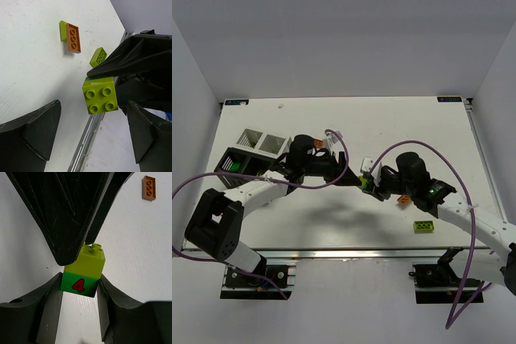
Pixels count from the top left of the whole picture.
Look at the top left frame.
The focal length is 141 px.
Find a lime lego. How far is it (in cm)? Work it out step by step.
Location: (99, 95)
Opposite edges: (97, 79), (102, 112)
Size in the image = √((102 - 97)² + (112 - 79)²) = 33 px
Physical size ≈ 3.6 cm
Depth = focal length · physical size / size in the image = 141 · 3.6 / 33 = 15.4 cm
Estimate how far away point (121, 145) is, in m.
0.485
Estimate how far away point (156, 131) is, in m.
0.072
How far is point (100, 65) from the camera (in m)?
0.170
